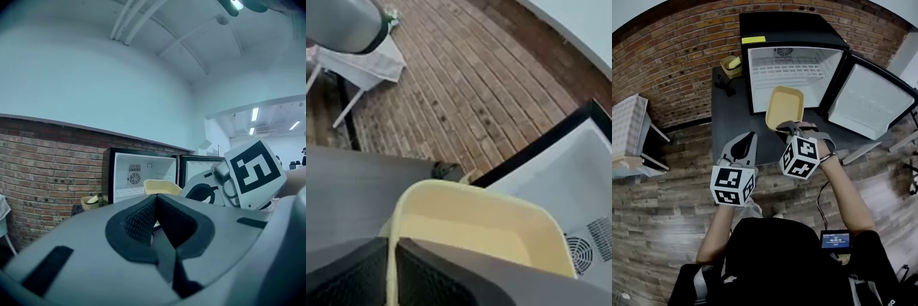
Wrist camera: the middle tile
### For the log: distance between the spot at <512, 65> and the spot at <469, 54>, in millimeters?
About 240 millimeters, straight-line.

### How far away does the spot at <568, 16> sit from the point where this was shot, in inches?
26.7 inches, roughly.

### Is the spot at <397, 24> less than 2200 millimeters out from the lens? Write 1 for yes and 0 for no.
1

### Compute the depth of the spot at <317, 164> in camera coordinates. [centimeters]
The camera is 41.8 centimeters from the spot at <317, 164>.

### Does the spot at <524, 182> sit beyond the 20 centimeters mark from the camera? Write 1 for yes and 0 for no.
1

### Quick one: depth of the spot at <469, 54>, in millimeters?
1035 millimeters, roughly.

